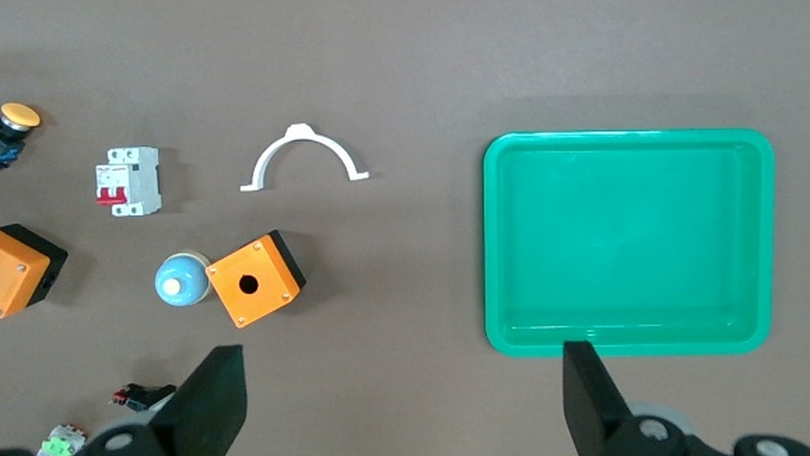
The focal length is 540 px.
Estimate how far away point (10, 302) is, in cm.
60.3
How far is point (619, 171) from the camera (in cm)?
63.8
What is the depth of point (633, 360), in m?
0.65
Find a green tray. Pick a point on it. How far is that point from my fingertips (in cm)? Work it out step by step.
Where the fingertips would meet: pixel (404, 353), depth: about 16.4 cm
Green tray: pixel (627, 238), depth: about 64.3 cm
Ahead = object depth - fingertip depth = 64.3 - 16.4 = 47.9 cm
Right of the fingertips: about 23.4 cm
Down from the fingertips: about 3.8 cm
Total distance = sqrt(ahead^2 + right^2 + down^2) = sqrt(47.9^2 + 23.4^2 + 3.8^2) = 53.4 cm
